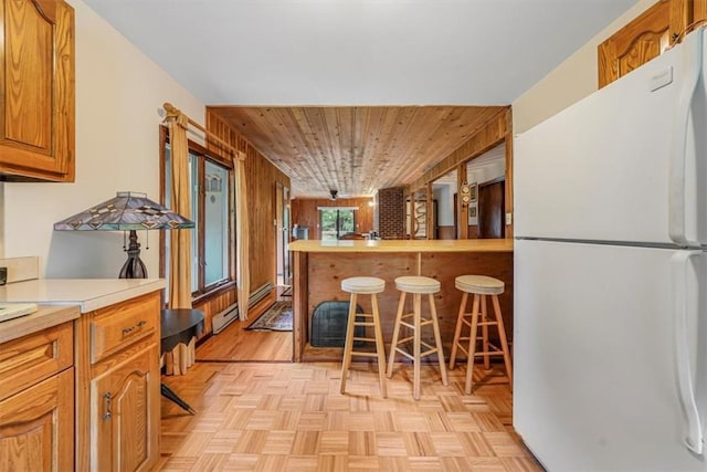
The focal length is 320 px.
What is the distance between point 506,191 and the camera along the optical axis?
3.35 metres

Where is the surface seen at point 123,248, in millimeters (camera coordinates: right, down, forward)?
(-1480, 78, 2051)

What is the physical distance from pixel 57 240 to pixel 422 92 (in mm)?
2754

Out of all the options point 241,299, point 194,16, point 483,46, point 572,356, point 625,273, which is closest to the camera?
point 625,273

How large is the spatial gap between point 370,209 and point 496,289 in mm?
9219

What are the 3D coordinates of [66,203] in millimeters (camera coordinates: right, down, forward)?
(-1481, -165, 1648)

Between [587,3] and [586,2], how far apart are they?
0.05 feet

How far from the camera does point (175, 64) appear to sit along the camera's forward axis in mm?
2367

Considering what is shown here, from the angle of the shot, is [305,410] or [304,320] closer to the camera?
[305,410]

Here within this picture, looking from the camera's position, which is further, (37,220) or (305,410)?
(305,410)

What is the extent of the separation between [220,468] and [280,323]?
224 cm

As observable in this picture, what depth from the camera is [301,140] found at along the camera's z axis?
427 centimetres

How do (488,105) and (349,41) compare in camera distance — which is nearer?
(349,41)

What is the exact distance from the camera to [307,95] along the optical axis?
9.41ft

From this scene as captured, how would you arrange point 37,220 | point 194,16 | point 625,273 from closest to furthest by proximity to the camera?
point 625,273
point 37,220
point 194,16

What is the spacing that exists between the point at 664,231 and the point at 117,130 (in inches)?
105

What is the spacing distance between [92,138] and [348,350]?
2039 millimetres

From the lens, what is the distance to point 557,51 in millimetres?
2221

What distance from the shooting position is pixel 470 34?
201 cm

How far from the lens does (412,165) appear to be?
5953mm

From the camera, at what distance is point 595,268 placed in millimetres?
1138

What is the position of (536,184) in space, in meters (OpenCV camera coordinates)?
(0.85, -0.24, 1.48)

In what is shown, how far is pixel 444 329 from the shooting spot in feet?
9.44
